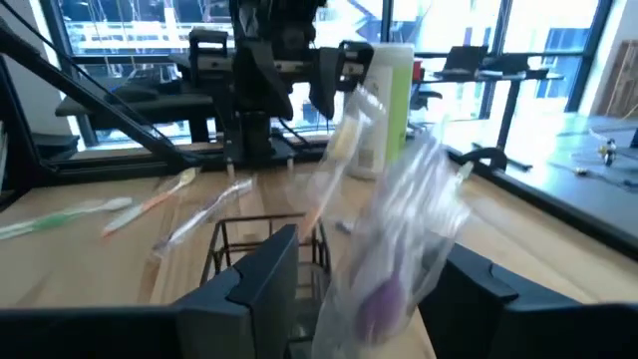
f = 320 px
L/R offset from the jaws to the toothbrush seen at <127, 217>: 27 centimeters to the left
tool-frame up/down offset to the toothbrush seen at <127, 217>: 14 centimeters down
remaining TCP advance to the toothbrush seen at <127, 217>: 28 centimeters
